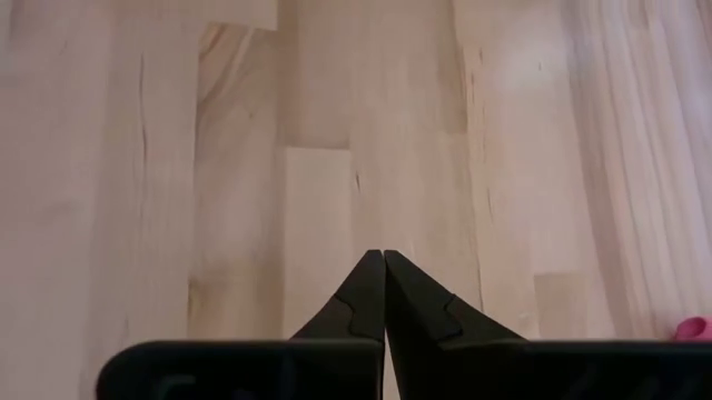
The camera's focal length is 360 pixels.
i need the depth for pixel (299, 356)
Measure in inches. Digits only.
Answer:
1.4
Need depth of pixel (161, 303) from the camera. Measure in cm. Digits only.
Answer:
18.7
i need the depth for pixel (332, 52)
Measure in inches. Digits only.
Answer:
9.6
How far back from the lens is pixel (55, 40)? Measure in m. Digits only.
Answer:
0.194
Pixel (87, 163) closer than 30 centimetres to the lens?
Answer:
yep
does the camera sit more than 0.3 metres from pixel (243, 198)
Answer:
nope
